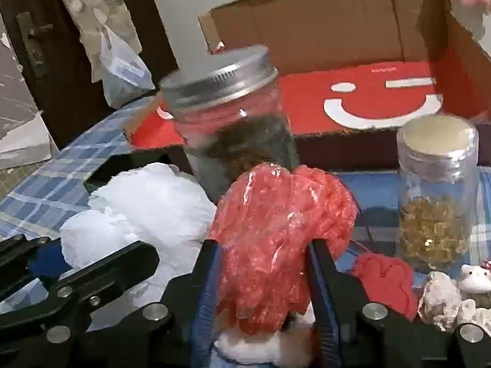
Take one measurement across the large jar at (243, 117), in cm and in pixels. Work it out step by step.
Real size ≈ 5.0 cm
Edges: (184, 141), (281, 102)
Size in pixels = √((281 - 184)² + (141 - 102)²) = 105 px
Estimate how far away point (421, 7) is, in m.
0.367
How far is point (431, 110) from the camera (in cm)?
29.6
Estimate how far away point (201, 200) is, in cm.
16.0
